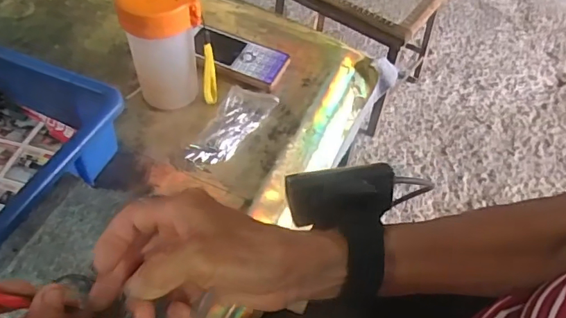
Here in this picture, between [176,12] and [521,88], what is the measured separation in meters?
1.19

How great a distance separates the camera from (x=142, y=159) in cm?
48.1

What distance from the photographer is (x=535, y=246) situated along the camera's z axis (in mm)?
298

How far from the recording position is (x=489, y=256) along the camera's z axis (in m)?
0.30

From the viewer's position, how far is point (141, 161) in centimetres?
48.0

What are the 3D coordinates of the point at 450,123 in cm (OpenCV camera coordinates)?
(42.8, -9.1, 126.3)

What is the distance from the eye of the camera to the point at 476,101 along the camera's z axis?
4.311ft

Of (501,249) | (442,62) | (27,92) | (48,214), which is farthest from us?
(442,62)

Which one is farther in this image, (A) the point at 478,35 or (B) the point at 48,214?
(A) the point at 478,35

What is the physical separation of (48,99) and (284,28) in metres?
0.28

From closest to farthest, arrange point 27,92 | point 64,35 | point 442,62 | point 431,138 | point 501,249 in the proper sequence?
point 501,249 → point 27,92 → point 64,35 → point 431,138 → point 442,62

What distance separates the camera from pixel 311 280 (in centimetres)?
27.6

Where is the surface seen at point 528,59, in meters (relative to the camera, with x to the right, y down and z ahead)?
(0.709, -0.288, 1.427)

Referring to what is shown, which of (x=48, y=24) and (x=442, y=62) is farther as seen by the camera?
(x=442, y=62)

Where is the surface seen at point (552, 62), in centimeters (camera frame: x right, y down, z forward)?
(77.4, -27.7, 142.2)

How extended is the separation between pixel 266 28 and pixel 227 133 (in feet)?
0.57

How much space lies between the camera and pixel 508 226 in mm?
305

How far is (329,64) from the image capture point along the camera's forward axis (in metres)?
0.58

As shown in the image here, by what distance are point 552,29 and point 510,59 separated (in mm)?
226

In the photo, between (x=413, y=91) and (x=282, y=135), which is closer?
(x=282, y=135)

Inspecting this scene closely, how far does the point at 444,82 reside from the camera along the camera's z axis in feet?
4.44

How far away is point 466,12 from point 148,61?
52.66 inches

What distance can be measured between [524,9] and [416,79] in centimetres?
53.0
